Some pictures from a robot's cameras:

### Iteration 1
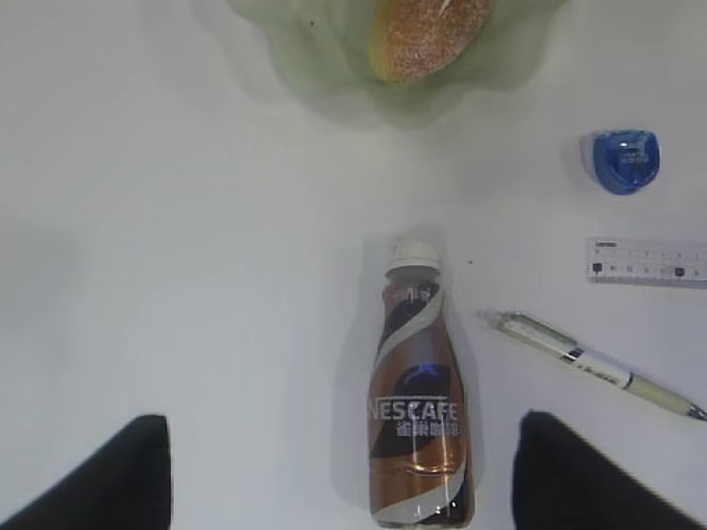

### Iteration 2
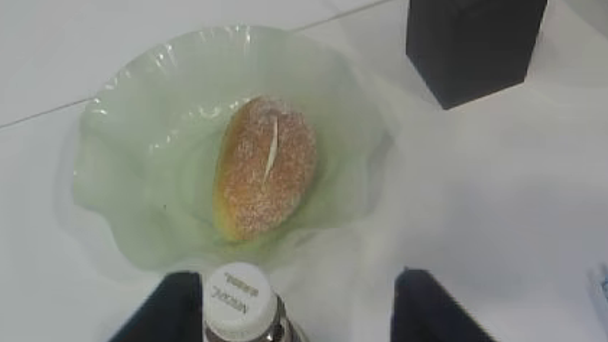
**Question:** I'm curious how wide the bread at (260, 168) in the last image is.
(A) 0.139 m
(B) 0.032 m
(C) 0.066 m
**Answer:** C

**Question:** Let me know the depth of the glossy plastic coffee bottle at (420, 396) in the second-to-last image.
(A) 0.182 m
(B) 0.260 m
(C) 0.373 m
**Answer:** C

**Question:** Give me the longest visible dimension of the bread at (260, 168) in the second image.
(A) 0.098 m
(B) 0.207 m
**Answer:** A

